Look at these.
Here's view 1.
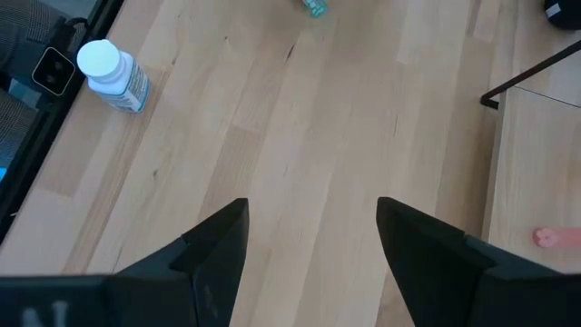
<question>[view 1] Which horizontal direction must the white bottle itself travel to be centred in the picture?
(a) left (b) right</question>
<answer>(b)</answer>
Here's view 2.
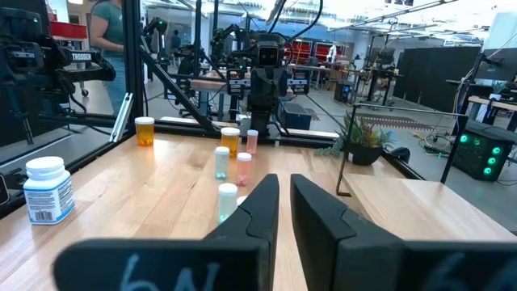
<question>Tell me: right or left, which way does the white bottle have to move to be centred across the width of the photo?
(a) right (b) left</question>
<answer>(a)</answer>
